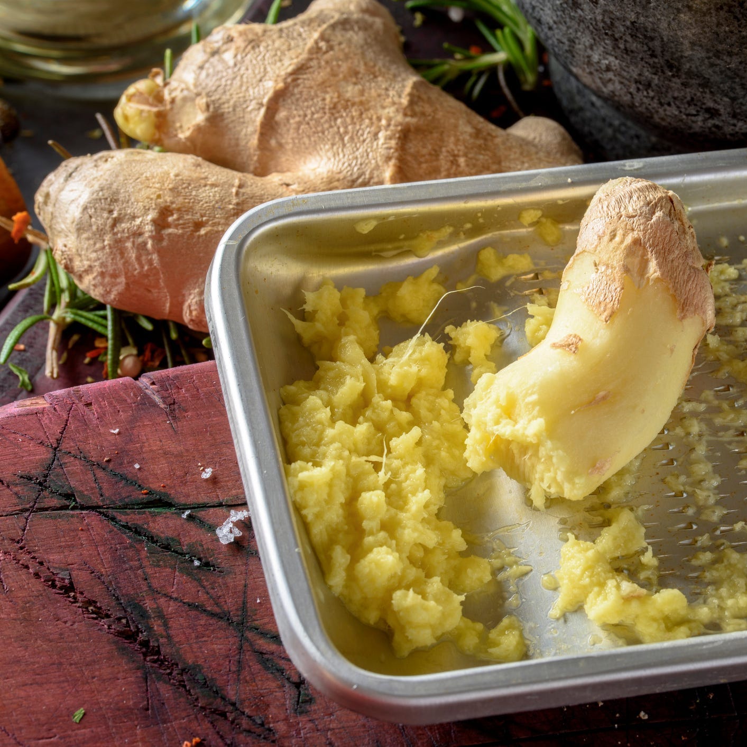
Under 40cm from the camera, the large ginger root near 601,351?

Yes

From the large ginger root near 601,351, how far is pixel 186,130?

114mm

